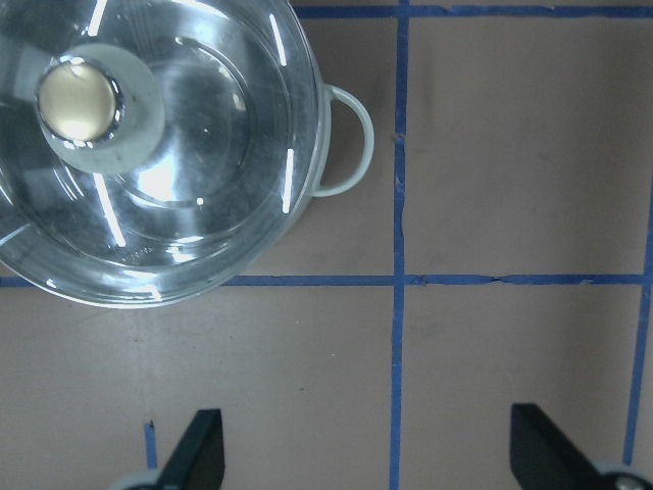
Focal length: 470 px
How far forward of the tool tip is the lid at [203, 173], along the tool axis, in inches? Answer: 9in ahead.
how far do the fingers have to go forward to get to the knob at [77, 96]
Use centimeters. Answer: About 8cm along the axis.
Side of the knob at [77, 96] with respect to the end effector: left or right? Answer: Left, I think.
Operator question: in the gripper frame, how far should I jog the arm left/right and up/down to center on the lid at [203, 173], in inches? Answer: You'd move 4in left and 4in up.
